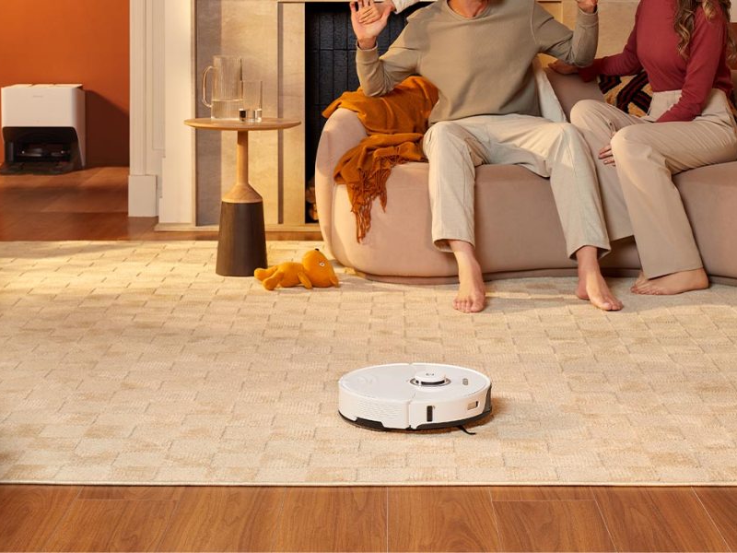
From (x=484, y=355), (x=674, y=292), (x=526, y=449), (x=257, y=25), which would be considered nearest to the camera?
(x=526, y=449)

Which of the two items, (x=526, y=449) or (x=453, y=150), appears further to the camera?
(x=453, y=150)

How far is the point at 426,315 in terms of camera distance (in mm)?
3500

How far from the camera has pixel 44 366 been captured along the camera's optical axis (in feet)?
9.52

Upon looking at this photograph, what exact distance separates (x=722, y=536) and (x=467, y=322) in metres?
1.59

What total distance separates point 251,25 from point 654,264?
2.32m

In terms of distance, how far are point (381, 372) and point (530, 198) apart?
155 centimetres

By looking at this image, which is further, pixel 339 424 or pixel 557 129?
pixel 557 129

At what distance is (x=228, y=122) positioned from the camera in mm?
4191

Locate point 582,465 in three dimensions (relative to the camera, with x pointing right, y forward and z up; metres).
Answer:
(0.40, 2.21, -0.35)

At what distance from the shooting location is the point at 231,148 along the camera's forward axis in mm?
5356

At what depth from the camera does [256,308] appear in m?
3.61

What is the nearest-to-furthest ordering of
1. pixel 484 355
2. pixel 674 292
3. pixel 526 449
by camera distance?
pixel 526 449 < pixel 484 355 < pixel 674 292

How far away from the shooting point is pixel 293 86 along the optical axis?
5.37 meters

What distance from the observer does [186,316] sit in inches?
137

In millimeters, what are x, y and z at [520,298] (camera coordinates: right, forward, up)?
(481, 3748, -68)

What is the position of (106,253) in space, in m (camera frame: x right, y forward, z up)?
(-1.00, 4.58, 0.09)

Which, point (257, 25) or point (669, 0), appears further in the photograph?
point (257, 25)

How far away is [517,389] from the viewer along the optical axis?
270 centimetres

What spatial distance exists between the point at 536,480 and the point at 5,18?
22.4 feet

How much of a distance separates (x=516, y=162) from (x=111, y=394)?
1877 millimetres

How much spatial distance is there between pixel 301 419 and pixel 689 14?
6.89 feet

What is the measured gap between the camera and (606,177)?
13.1 feet
